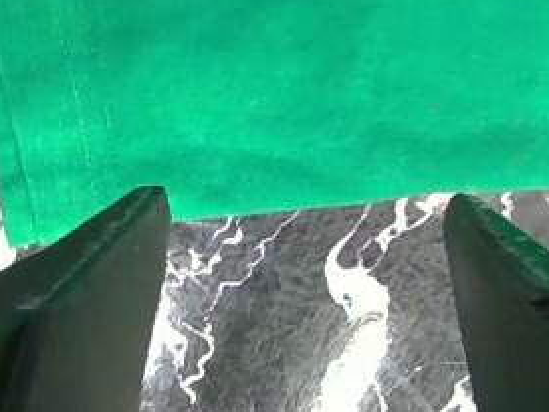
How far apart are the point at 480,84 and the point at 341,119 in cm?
3.8

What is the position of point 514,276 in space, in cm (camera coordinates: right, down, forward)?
(3.1, 0.9, 10.1)

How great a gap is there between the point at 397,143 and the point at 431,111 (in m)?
0.012

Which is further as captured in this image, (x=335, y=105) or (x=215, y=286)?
(x=215, y=286)

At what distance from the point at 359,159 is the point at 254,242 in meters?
0.039

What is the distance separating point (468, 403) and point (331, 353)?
6.1 centimetres

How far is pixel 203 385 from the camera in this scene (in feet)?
0.816

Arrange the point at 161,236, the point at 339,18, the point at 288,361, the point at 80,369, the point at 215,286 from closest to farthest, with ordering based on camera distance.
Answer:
the point at 80,369, the point at 161,236, the point at 339,18, the point at 215,286, the point at 288,361

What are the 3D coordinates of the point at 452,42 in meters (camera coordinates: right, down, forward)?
(0.045, -0.041, 0.188)

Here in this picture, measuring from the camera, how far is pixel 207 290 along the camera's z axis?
0.226m

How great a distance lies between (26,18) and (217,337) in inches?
4.45

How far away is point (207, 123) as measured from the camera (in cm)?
19.0

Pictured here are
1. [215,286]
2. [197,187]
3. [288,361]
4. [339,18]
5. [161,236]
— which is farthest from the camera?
[288,361]

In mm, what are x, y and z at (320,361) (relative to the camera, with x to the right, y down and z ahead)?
(15, 49, 252)

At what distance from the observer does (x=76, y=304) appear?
0.308 ft

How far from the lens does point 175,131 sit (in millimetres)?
190

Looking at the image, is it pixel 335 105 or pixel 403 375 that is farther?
pixel 403 375

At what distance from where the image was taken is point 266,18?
0.578ft

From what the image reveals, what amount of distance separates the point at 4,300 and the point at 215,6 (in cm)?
9.9

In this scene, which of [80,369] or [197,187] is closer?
[80,369]

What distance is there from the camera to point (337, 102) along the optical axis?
192 mm

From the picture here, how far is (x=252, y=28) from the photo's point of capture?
6.97 inches

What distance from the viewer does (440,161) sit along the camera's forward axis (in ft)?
0.687
